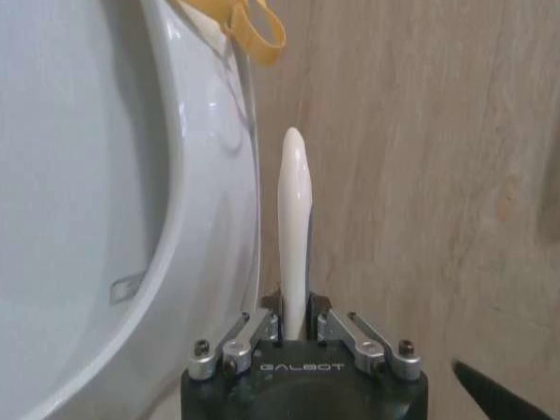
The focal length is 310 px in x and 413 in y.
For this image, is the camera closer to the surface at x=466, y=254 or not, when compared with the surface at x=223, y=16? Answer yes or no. no
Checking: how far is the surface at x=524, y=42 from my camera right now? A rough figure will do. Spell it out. forty centimetres
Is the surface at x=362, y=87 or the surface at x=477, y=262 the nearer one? the surface at x=477, y=262
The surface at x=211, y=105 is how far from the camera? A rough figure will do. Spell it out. twenty-three centimetres
